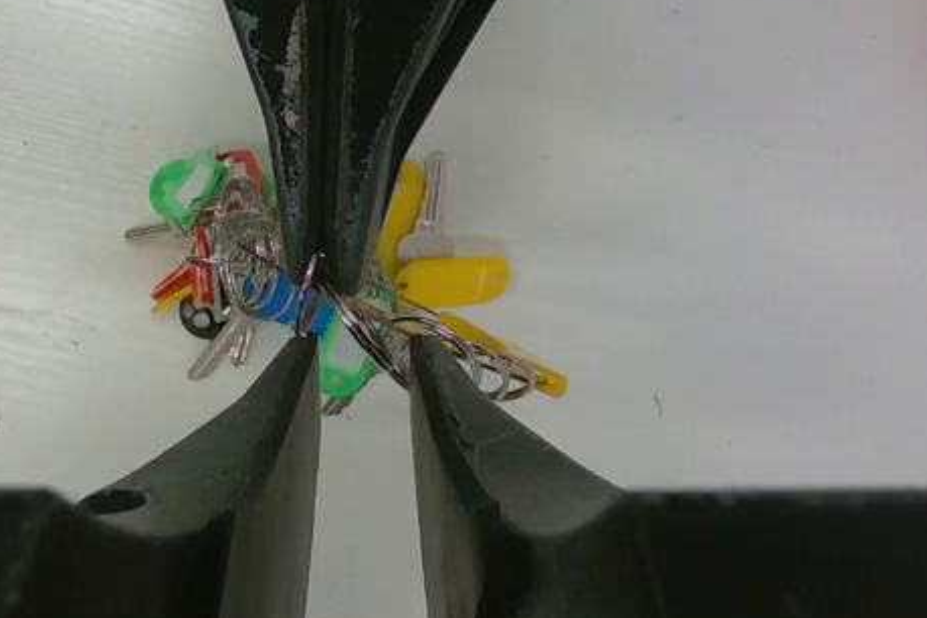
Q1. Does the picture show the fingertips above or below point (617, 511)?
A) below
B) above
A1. B

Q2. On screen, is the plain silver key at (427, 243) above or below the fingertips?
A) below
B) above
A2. B

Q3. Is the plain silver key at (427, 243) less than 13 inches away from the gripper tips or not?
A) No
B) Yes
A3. B

